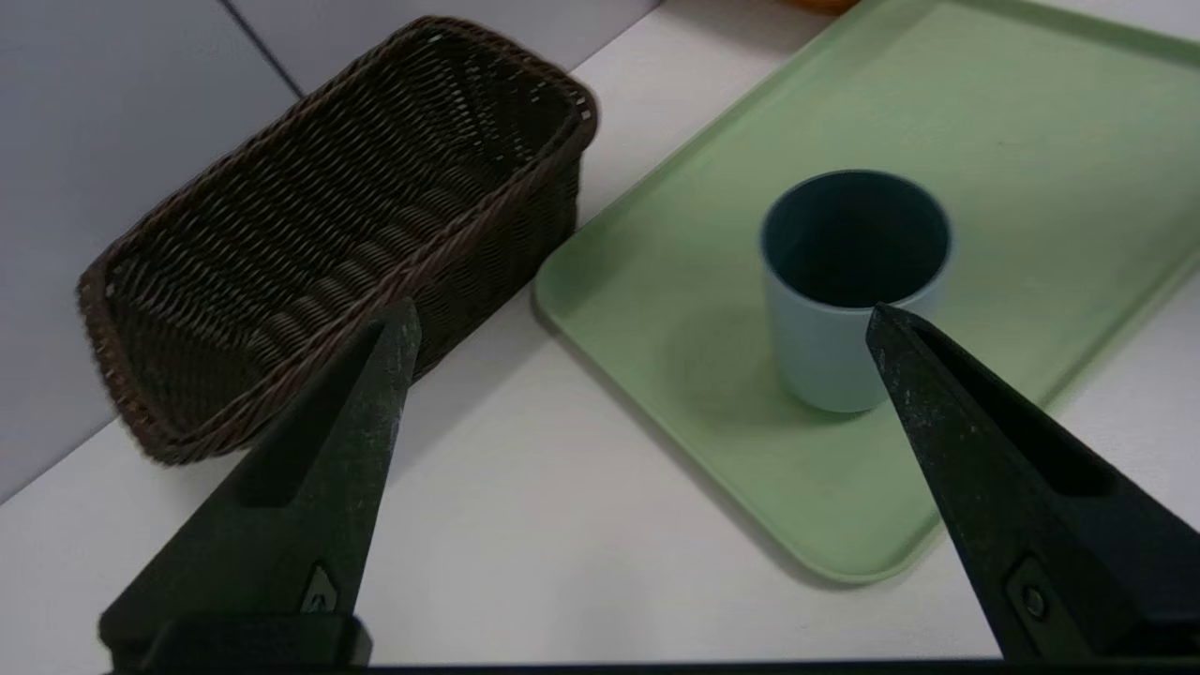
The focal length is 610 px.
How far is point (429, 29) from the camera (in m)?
0.411
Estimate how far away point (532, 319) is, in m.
0.394
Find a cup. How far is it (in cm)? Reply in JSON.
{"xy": [834, 346], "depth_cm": 24.1}
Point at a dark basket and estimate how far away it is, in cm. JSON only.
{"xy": [282, 233], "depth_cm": 42.9}
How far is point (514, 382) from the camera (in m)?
0.372
